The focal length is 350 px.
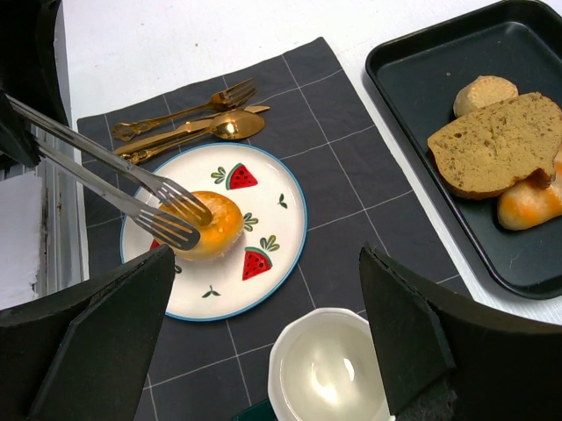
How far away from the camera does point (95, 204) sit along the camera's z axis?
0.423 meters

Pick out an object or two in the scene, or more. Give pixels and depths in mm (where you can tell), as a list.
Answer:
- golden-brown ring-shaped bread (206, 223)
- white-lined cup (325, 373): 247 mm
- gold cutlery (184, 123): 454 mm

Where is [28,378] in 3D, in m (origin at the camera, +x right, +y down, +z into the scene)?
(-0.046, 0.030, 0.062)

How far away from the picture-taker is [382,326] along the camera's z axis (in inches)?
4.69

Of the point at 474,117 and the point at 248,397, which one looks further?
the point at 474,117

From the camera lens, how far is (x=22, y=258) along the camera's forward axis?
1.334 ft

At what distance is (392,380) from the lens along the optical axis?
0.109 meters

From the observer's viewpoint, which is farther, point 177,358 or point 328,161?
point 328,161

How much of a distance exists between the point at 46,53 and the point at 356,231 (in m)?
0.303

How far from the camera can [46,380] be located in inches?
2.63

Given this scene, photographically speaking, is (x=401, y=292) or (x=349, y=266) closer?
(x=401, y=292)

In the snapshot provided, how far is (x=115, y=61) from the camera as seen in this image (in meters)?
0.532

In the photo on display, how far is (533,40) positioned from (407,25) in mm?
157

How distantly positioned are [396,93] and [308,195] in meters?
0.178

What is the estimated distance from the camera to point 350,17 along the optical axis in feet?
1.629

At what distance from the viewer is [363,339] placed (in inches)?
9.09

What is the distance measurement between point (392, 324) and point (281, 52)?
46.6 cm

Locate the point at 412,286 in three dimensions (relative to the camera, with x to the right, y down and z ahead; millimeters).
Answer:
(38, 21, 100)
